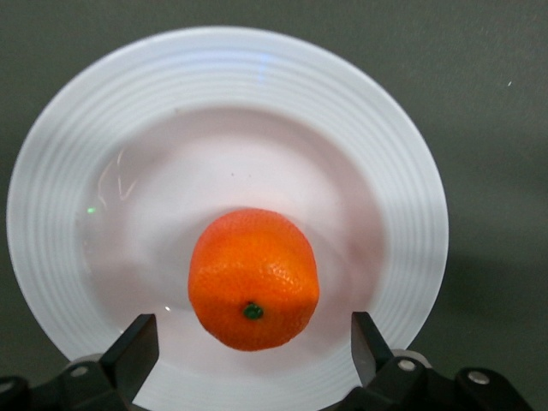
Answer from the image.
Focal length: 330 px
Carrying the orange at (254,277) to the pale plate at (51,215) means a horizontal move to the left in the frame.
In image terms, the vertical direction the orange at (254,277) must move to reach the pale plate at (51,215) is up.
